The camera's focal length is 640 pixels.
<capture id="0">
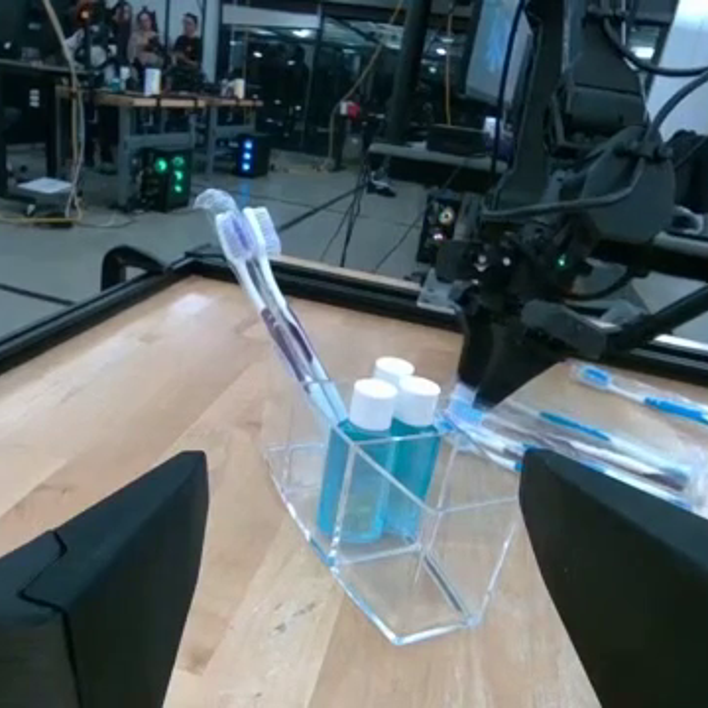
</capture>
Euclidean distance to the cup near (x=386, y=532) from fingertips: 263 mm.
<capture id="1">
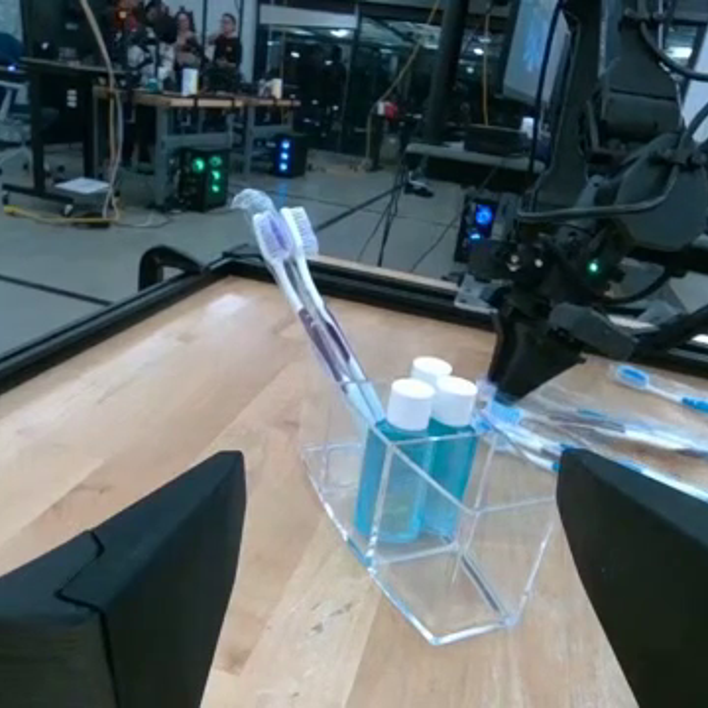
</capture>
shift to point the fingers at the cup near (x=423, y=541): Right by 36 mm, down by 161 mm.
